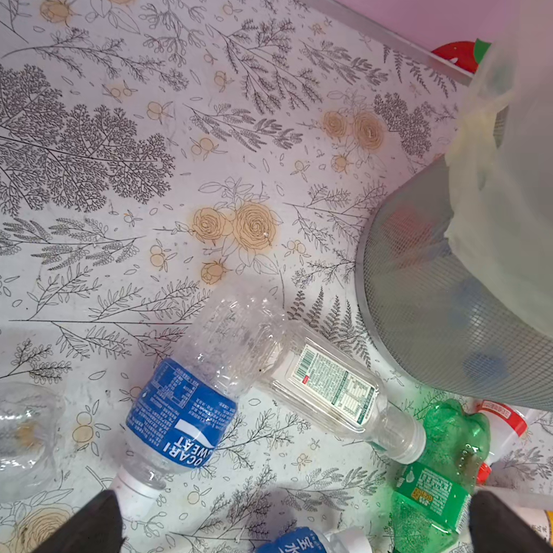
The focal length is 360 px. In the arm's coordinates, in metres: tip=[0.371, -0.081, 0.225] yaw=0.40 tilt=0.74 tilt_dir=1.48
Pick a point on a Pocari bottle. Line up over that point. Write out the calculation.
Pocari bottle: pixel (182, 412)
Going straight down, the gripper lands at: (200, 429)
Gap right in the image ≈ -0.012 m
Gap up in the image ≈ 0.010 m
Image right, in the arm's axes = (cos(yaw), sin(yaw)) = (cos(0.40), sin(0.40)) = (0.921, 0.389)
Image up, in the arm's axes = (-sin(yaw), cos(yaw)) = (-0.389, 0.921)
Move = gap right × image right + gap up × image up = -0.012 × (0.921, 0.389) + 0.010 × (-0.389, 0.921) = (-0.015, 0.005) m
Goal = tip + move = (0.371, -0.081) + (-0.015, 0.005) = (0.356, -0.076) m
Distance to move = √((-0.015)² + 0.005²) = 0.016 m
Lined up to begin with (within 0.02 m)? 0.016 < 0.02, so yes
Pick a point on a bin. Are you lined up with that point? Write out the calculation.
Bin: pixel (441, 310)
Going straight down, the gripper lands at: (200, 429)
Gap right in the image ≈ 0.167 m
Gap up in the image ≈ 0.075 m
Image right, in the arm's axes = (cos(yaw), sin(yaw)) = (cos(0.40), sin(0.40)) = (0.921, 0.389)
Image up, in the arm's axes = (-sin(yaw), cos(yaw)) = (-0.389, 0.921)
Move = gap right × image right + gap up × image up = 0.167 × (0.921, 0.389) + 0.075 × (-0.389, 0.921) = (0.125, 0.134) m
Goal = tip + move = (0.371, -0.081) + (0.125, 0.134) = (0.496, 0.053) m
Distance to move = √(0.125² + 0.134²) = 0.183 m
Lined up (within 0.02 m)? 0.183 ≥ 0.02, so no
